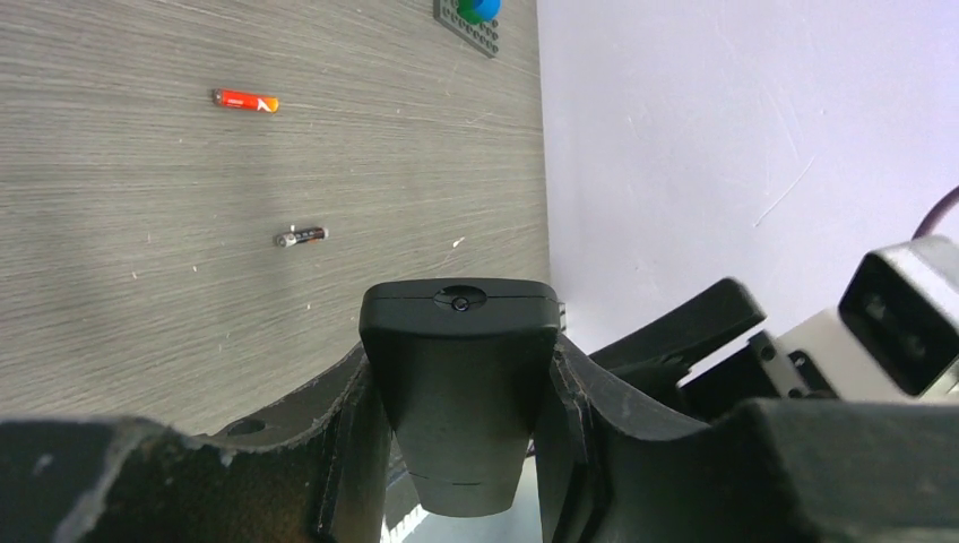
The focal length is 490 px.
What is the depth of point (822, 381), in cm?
18.9
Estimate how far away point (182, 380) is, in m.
0.30
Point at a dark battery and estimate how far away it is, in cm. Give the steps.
Position in the image: (300, 236)
Opposite edges: (274, 242), (326, 231)
Size in pixels = √((326 − 274)² + (242 − 231)²) = 53 px
Actual size ≈ 4.1 cm
Depth = focal length × actual size ÷ size in pixels = 490 × 4.1 ÷ 53 = 37.9 cm
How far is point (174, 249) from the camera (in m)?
0.29
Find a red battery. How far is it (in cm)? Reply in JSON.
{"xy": [245, 101], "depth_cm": 32.2}
